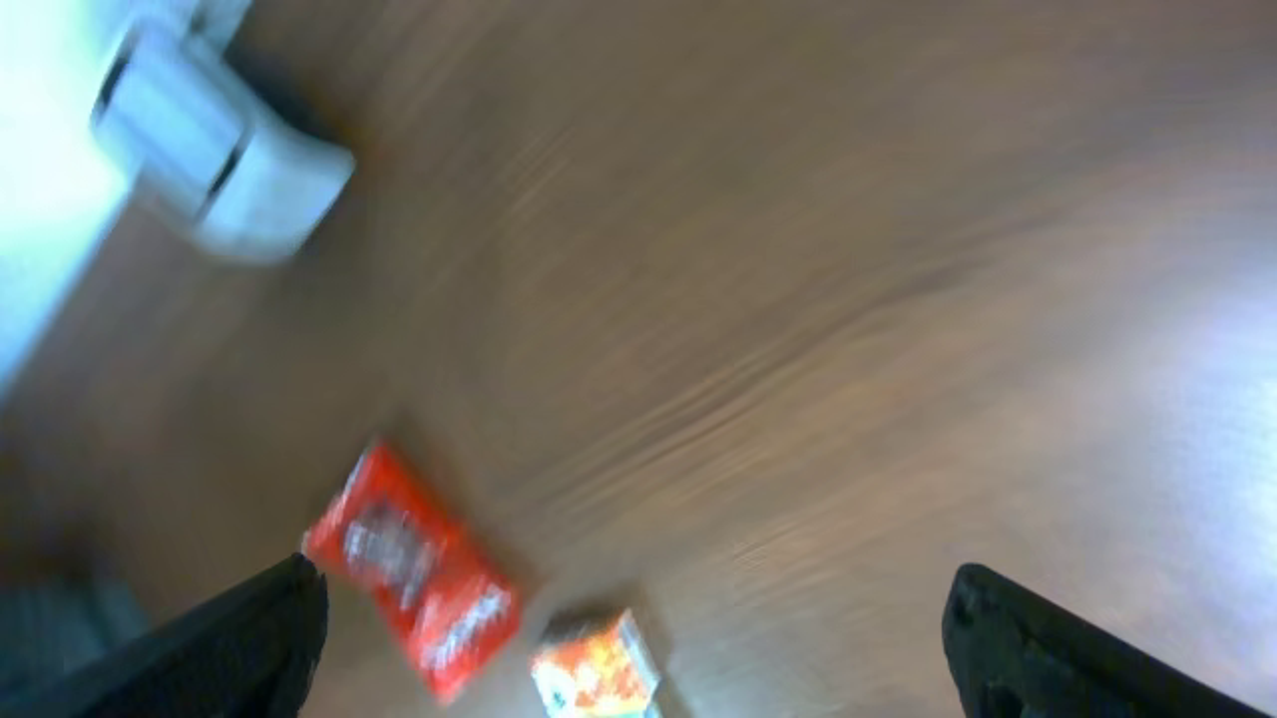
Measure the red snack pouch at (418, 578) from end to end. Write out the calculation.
True size ≈ 15.7 cm
Endpoints: (342, 494), (490, 658)
Apparent size = sqrt((490 - 342)^2 + (658 - 494)^2) = 221 px
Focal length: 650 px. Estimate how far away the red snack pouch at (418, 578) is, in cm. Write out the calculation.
Depth = focal length * true size / apparent size = 650 * 15.7 / 221 = 46.2 cm
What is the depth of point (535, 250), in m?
0.399
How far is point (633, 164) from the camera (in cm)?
36.6
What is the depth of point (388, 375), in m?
0.461
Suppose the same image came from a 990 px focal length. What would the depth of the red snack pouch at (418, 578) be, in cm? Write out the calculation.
Depth = focal length * true size / apparent size = 990 * 15.7 / 221 = 70.3 cm
